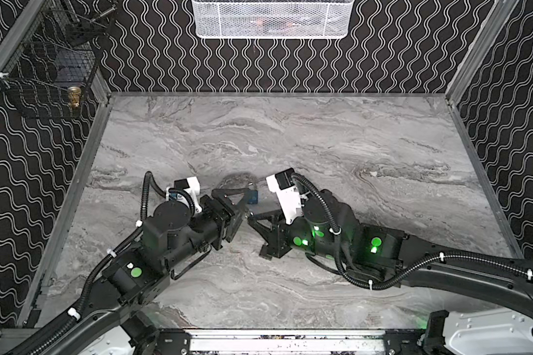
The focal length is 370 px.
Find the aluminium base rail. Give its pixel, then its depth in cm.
(219, 353), 77.2 cm
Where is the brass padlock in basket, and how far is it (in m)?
(73, 91), 0.818 m
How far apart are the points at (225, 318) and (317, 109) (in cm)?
67.0
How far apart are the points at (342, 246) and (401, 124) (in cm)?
70.4
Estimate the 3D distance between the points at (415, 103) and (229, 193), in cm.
80.0
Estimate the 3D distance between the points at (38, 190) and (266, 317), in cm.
63.5
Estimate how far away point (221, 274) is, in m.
0.860
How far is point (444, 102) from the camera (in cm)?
121.3
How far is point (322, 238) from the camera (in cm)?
54.6
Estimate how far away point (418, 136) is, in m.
1.123
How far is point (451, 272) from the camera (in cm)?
49.4
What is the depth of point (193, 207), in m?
0.648
